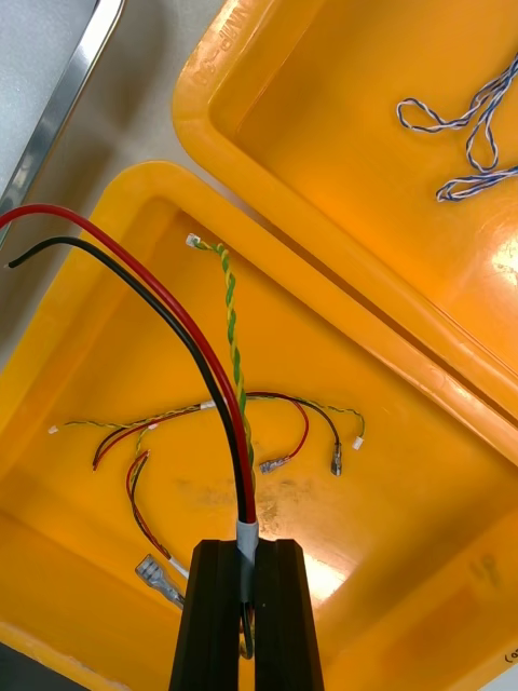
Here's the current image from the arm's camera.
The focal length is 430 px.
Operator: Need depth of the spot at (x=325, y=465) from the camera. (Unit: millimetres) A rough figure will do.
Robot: ~291 millimetres.
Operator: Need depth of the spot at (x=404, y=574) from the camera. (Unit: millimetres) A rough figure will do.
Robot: ~319 millimetres.
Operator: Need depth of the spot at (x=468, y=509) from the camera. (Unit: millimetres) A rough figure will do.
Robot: ~298 millimetres.
